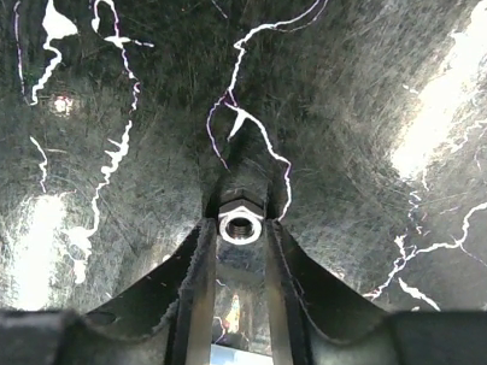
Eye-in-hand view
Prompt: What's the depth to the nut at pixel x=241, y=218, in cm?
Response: 14.7 cm.

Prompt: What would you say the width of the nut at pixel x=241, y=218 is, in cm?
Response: 1.3 cm.

